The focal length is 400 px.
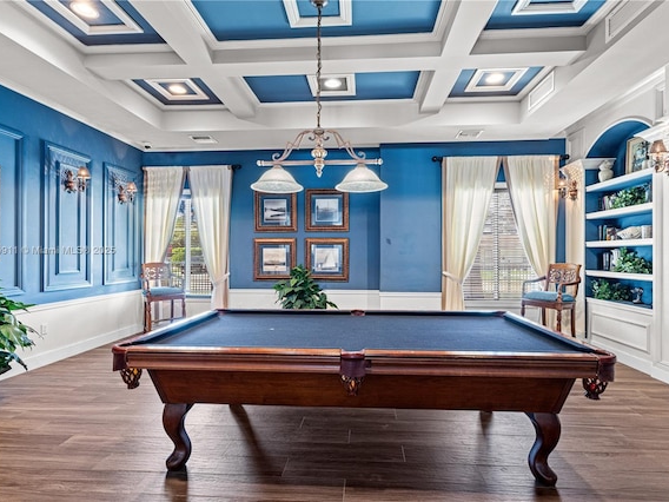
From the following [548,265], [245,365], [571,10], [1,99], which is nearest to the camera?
[245,365]

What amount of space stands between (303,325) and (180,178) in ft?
14.1

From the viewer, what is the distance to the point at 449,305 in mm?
5453

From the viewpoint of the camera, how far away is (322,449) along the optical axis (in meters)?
2.47

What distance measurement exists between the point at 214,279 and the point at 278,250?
1.02 m

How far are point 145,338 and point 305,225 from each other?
3.94 m

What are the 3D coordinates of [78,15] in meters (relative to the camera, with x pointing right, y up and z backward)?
(-1.92, 1.76, -3.05)

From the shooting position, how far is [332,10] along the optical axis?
2964mm

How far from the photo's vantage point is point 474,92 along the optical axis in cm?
443

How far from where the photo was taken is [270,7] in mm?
2921

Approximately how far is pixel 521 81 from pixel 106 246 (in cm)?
534

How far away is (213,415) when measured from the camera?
9.81 feet

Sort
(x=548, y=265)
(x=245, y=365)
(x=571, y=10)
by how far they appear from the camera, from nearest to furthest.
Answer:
(x=245, y=365)
(x=571, y=10)
(x=548, y=265)

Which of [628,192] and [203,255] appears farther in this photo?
[203,255]

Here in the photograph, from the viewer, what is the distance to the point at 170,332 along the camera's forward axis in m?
2.36

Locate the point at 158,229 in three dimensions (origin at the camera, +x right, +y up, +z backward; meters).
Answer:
(-2.64, 0.33, -6.08)

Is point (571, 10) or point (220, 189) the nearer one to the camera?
point (571, 10)

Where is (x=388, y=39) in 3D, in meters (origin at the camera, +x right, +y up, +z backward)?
(0.44, 1.74, -3.31)

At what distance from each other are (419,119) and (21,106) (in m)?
4.17

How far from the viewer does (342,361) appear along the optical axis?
1866 millimetres

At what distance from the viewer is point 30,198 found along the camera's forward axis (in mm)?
4130

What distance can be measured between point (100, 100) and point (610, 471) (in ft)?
16.7

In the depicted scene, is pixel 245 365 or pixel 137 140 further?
pixel 137 140
